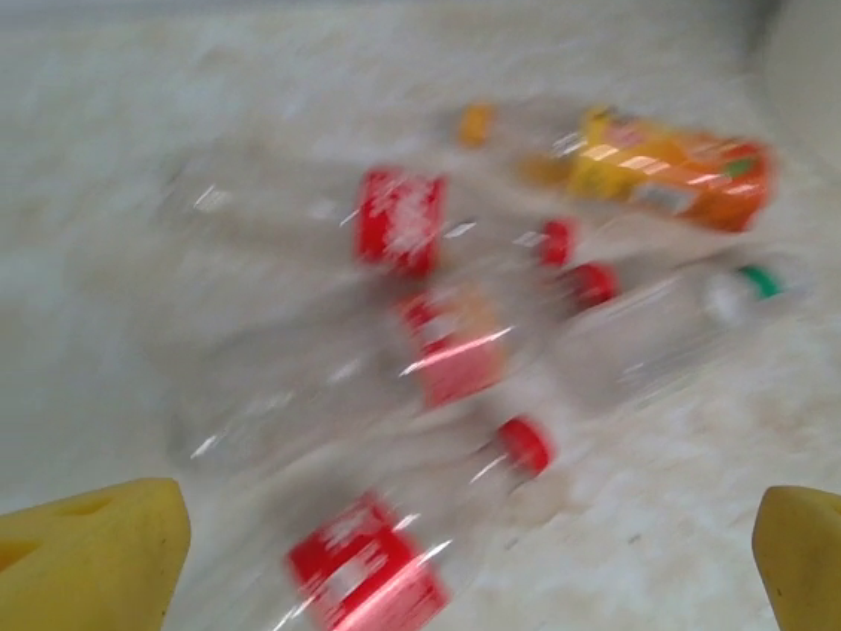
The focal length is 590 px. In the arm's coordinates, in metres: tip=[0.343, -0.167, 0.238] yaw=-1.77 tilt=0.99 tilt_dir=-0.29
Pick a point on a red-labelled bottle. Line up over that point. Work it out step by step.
Red-labelled bottle: at (366, 576)
Spot straight below the gripper: (412, 588)
Offset right in the image ≈ -0.018 m
Offset up in the image ≈ 0.004 m
Image right, in the arm's axes = (cos(yaw), sin(yaw)) = (cos(-1.77), sin(-1.77)) = (-0.198, -0.980)
Image up, in the arm's axes = (-sin(yaw), cos(yaw)) = (0.980, -0.198)
Move = offset right × image right + offset up × image up = -0.018 × (-0.198, -0.980) + 0.004 × (0.980, -0.198) = (0.007, 0.017) m
New position = tip + move = (0.343, -0.167) + (0.007, 0.017) = (0.350, -0.150) m
Length of the move = √(0.007² + 0.017²) = 0.018 m
Lined up before moving (within 0.02 m)? 0.018 < 0.02, so yes
